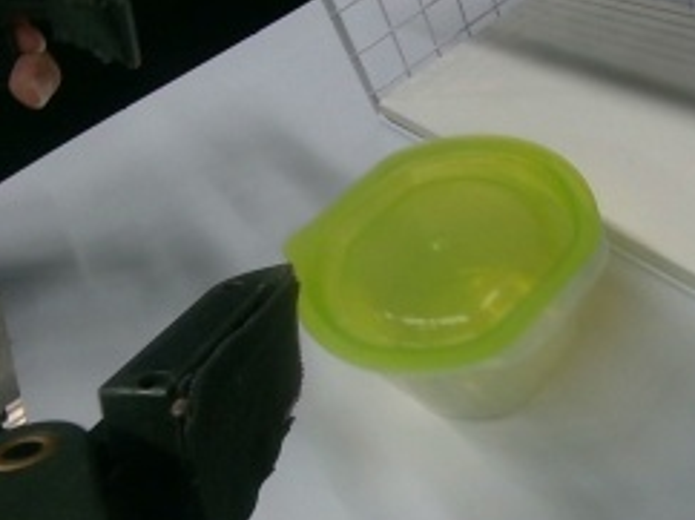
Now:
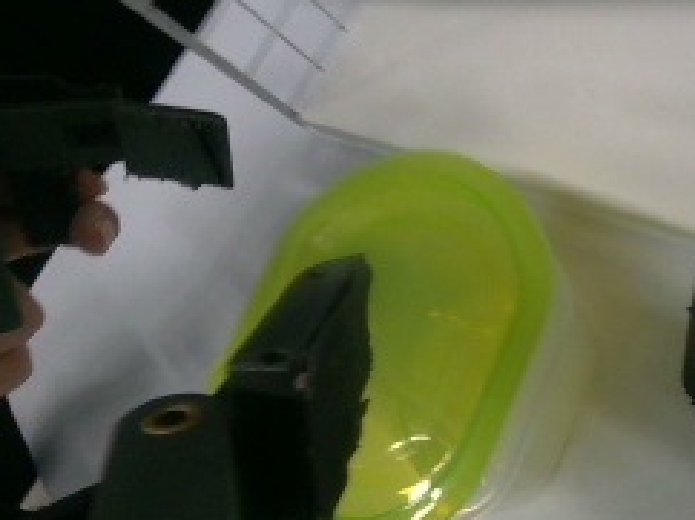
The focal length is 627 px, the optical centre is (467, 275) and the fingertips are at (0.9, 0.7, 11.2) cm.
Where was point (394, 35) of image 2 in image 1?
[479, 73]
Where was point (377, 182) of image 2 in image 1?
[474, 151]
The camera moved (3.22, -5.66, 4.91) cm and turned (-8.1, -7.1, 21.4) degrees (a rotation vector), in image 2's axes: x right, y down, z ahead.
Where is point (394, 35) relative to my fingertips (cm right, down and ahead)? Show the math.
Match in image 1: (479, 73)
Lens distortion: small
Corrected for the turn = (479, 73) rotated by (8.1, 7.1, -21.4) degrees = (462, -33)
Parallax in x = 462 - 394 = 68 px
Pixels from centre = 462 - 467 = -5 px
Depth = (focal length * move right - pixels from centre * move ahead) / parallax = (627 * 3.22 - (-5) * 4.91) / 68 = (2018.94 - (-24.55)) / 68 = 2043.49 / 68 = 30.1 cm
Right of the camera = (x - centre x) * depth / focal length = (394 - 467) * 30.1 / 627 = -3.5 cm
Down from the camera = (y - centre y) * depth / focal length = (35 - 275) * 30.1 / 627 = -11.5 cm
From the fingertips = (right, down, depth) - fingertips = (-3.5, -11.5, 30.1) - (0.9, 0.7, 11.2) = (-4.4, -12.2, 18.9) cm
Between the fingers? no
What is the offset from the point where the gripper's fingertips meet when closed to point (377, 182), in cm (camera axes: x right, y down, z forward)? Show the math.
Match in image 1: (474, 151)
Lens distortion: small
Corrected for the turn = (474, 151) rotated by (8.1, 7.1, -21.4) degrees = (487, 48)
Parallax in y = 48 - 182 = -134 px
Pixels from centre = 48 - 275 = -227 px
Depth = (focal length * move down - pixels from centre * move ahead) / parallax = (627 * (-5.66) - (-227) * 4.91) / (-134) = (-3548.82 - (-1114.57)) / (-134) = -2434.25 / (-134) = 18.2 cm
Right of the camera = (x - centre x) * depth / focal length = (377 - 467) * 18.2 / 627 = -2.6 cm
Down from the camera = (y - centre y) * depth / focal length = (182 - 275) * 18.2 / 627 = -2.7 cm
From the fingertips = (right, down, depth) - fingertips = (-2.6, -2.7, 18.2) - (0.9, 0.7, 11.2) = (-3.5, -3.4, 7.0) cm
Between the fingers? no
